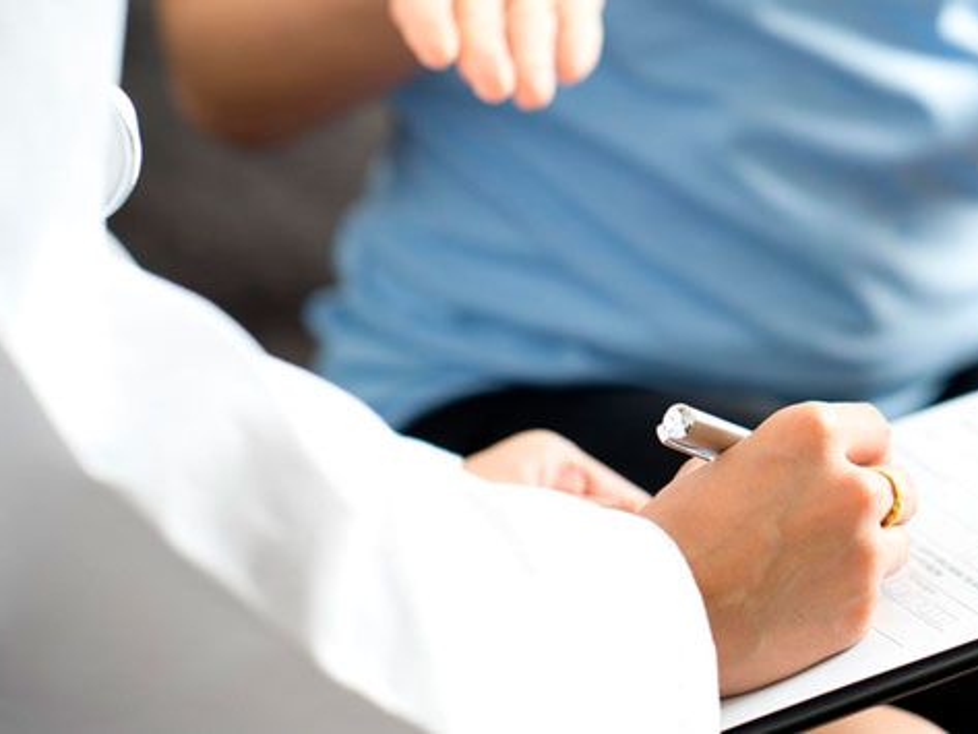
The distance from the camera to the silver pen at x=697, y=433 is 70 centimeters.
